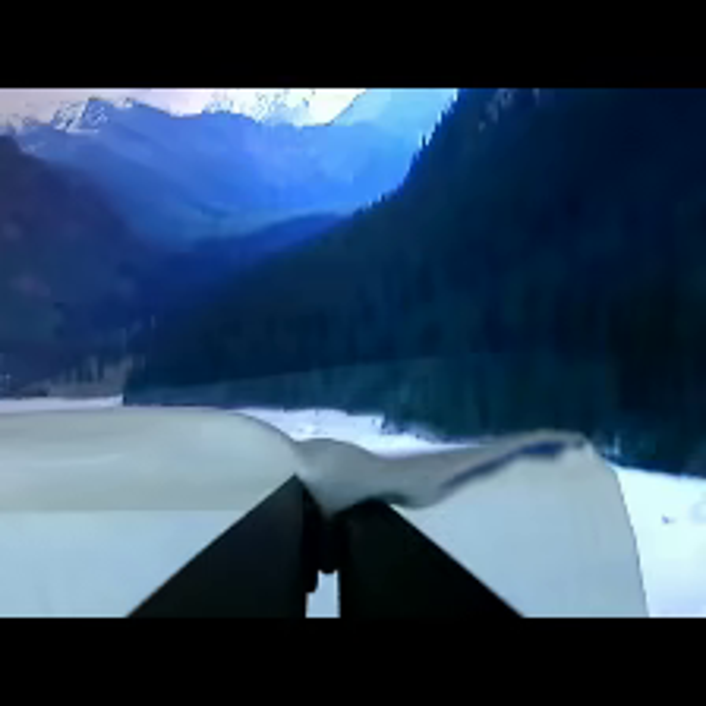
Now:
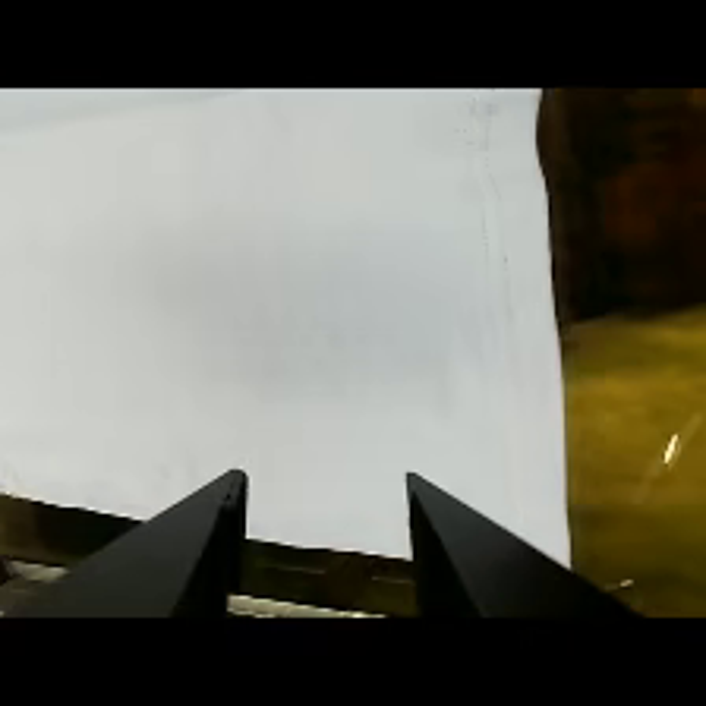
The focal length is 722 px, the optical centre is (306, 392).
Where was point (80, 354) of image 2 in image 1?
out of view
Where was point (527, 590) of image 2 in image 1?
on the gripper
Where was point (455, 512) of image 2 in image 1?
on the gripper
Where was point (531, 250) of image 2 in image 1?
out of view
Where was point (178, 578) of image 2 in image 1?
on the gripper
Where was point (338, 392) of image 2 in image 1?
out of view
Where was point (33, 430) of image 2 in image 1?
out of view
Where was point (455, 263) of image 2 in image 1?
out of view
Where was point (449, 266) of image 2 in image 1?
out of view
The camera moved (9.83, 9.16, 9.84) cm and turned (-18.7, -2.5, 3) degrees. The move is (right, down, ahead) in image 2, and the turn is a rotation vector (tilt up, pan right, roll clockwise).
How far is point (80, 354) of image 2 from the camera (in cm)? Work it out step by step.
Match in image 1: out of view, so can't triangulate
Depth ≈ 41.4 cm
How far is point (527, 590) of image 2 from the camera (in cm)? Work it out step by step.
Match in image 1: it moves with the camera, so can't triangulate
Depth ≈ 10.6 cm
